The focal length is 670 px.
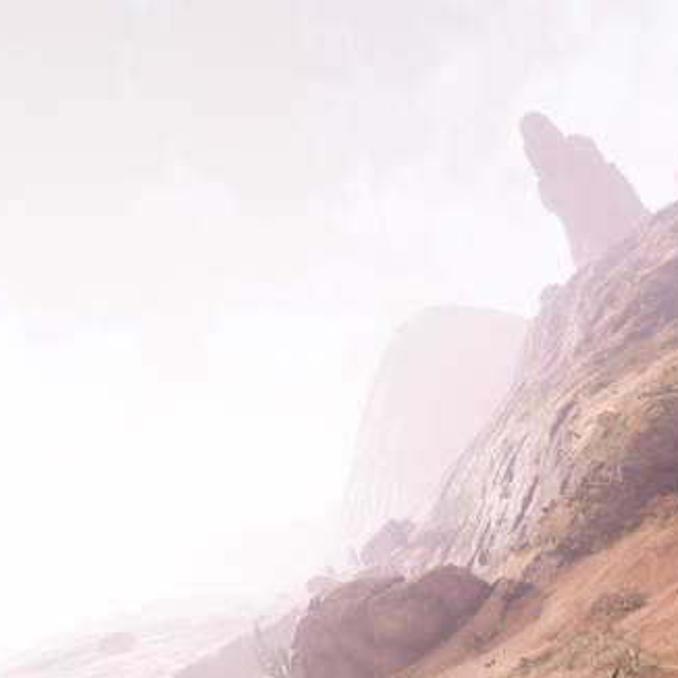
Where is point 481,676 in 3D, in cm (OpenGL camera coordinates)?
(474, -1126, -2017)

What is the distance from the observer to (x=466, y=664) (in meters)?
22.9

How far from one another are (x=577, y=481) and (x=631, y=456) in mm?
3749

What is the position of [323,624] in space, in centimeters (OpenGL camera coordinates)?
(-75, -1475, -3231)

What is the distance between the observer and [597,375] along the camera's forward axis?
4837 centimetres

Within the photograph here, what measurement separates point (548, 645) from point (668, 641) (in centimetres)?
589

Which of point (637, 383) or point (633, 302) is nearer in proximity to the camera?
point (637, 383)

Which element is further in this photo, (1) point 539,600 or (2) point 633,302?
(2) point 633,302

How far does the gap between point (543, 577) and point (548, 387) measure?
41535mm

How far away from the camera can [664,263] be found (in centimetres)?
6254

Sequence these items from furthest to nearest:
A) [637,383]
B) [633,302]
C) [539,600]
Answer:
[633,302] → [637,383] → [539,600]

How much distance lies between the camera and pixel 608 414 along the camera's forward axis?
36.6 meters

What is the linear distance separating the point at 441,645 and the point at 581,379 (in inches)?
1137

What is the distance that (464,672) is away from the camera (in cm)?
2188

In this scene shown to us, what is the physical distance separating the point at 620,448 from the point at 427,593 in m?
12.1

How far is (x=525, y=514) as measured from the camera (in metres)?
47.8

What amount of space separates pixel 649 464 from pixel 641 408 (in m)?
5.29

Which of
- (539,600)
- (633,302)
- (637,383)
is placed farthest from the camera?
(633,302)

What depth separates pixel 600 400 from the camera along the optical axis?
1666 inches

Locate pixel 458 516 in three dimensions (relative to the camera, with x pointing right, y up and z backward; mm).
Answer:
(12271, -18311, -64508)

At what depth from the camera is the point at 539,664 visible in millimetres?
18214

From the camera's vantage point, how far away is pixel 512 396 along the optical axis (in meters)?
76.9
